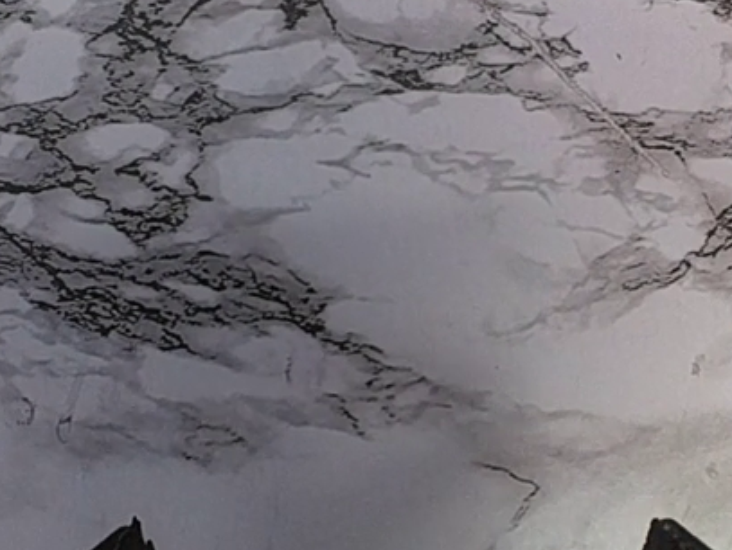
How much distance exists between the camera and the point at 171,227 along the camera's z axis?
0.128 metres

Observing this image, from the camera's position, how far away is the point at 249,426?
0.125 metres

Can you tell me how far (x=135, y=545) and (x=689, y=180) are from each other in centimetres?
15.0

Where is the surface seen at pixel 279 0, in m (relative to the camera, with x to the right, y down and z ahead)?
(-0.021, -0.066, 0.136)

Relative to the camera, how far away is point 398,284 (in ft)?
0.429

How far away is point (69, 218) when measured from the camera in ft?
0.414

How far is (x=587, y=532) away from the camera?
128 millimetres

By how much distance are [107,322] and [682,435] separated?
0.138 metres

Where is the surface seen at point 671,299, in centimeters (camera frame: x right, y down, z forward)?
(7.5, 0.6, 13.6)

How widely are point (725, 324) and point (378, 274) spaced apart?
91 mm

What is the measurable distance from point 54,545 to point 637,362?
14.2 centimetres

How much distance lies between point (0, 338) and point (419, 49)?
120mm

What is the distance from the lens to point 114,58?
131 mm

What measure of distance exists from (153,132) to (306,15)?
1.80 inches

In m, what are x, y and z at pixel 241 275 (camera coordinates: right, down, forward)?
(-0.027, 0.000, 0.128)

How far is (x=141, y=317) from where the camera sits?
12.5 cm

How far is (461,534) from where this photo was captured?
125 mm

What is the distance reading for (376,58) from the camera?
13.7 cm
